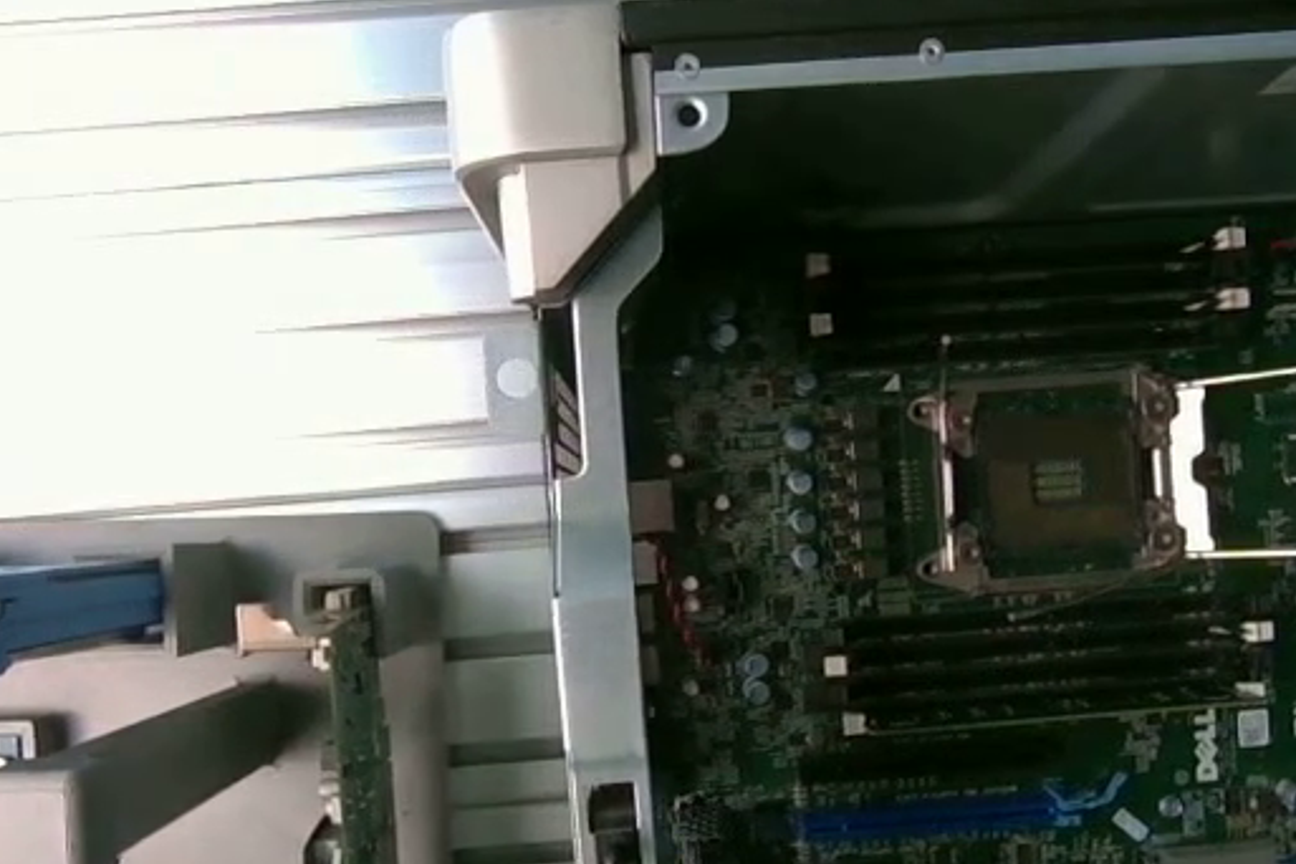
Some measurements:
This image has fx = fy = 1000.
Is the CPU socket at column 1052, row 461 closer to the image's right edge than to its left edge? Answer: yes
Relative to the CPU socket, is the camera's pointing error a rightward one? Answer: no
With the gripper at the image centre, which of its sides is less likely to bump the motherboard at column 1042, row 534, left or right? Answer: left
